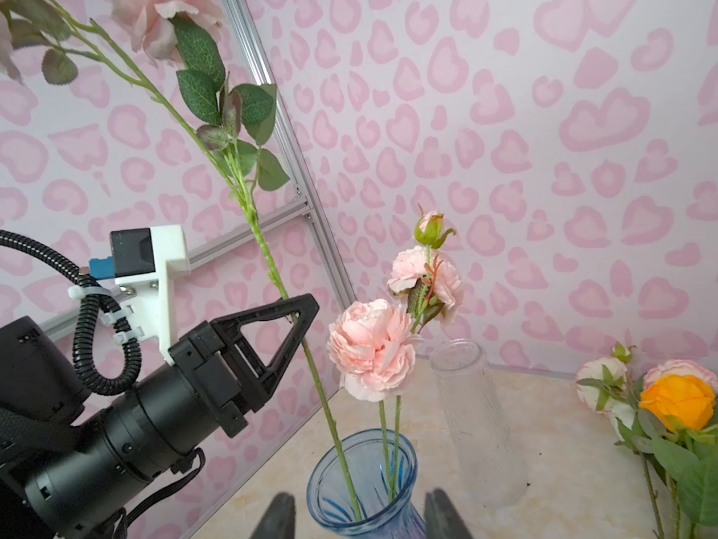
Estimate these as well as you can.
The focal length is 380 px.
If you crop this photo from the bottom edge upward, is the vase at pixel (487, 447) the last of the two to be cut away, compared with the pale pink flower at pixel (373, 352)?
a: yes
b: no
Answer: b
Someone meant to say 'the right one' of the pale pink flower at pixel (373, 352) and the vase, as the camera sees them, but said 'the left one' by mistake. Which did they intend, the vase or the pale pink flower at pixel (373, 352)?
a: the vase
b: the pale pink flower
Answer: a
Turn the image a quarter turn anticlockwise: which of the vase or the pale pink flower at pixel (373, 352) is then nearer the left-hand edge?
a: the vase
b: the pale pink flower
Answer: b
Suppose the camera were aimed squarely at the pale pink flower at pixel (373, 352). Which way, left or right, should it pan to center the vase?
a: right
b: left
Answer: a
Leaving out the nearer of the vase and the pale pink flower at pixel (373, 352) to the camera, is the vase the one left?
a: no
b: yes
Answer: b
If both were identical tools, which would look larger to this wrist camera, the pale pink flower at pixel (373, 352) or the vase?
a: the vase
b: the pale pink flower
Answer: b
